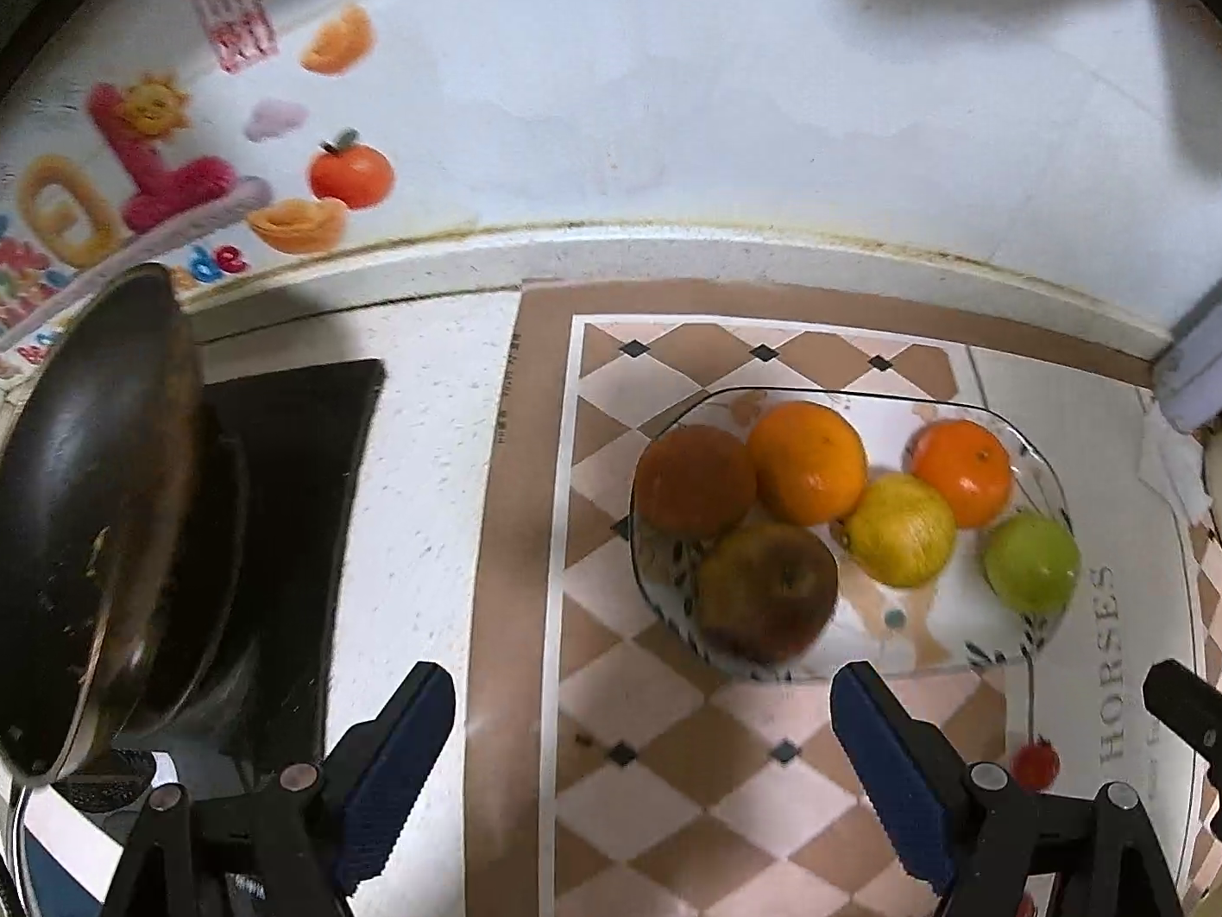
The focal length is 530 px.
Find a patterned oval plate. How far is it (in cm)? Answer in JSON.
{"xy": [1038, 629], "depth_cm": 23.9}
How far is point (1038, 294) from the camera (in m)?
0.304
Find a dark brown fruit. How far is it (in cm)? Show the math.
Pixel: (695, 479)
Edges: (639, 461), (754, 504)
Apparent span = √((754 - 639)² + (504 - 461)²) = 123 px
Physical span ≈ 5.6 cm
Distance = focal length · physical span / apparent span = 530 · 5.6 / 123 = 24.1 cm
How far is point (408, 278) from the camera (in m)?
0.328
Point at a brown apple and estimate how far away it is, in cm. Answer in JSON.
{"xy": [768, 591], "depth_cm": 20.9}
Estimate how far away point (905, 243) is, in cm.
30.2
